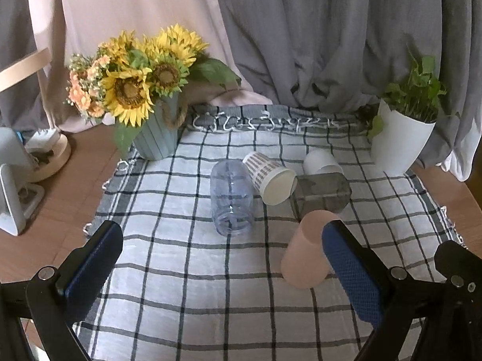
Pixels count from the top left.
The small white cup at column 276, row 181 is roughly 2.4 inches across.
Tip to tip, the small white cup at column 276, row 181 measures about 3.9 inches.
Taking depth into account, the white plant pot at column 401, row 140 and the small white cup at column 276, row 181 are 11.2 inches apart.
